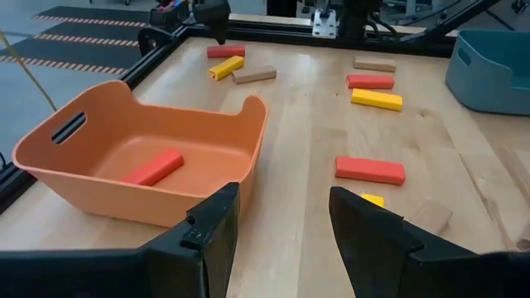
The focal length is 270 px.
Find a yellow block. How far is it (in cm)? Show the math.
Pixel: (385, 100)
Opposite edges: (352, 95), (401, 103)
Size in the image = √((401 − 352)² + (103 − 95)²) = 50 px
Actual size ≈ 7.3 cm
Distance = focal length × actual size ÷ size in the image = 270 × 7.3 ÷ 50 = 39.4 cm
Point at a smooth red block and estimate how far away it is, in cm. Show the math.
Pixel: (376, 170)
Opposite edges: (336, 166), (405, 174)
Size in the image = √((405 − 336)² + (174 − 166)²) = 69 px
Actual size ≈ 7.6 cm
Distance = focal length × actual size ÷ size in the image = 270 × 7.6 ÷ 69 = 29.7 cm
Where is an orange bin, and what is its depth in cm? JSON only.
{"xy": [127, 131], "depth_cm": 34.0}
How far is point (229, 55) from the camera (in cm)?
53.8
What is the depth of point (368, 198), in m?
0.276
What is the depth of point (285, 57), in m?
0.537
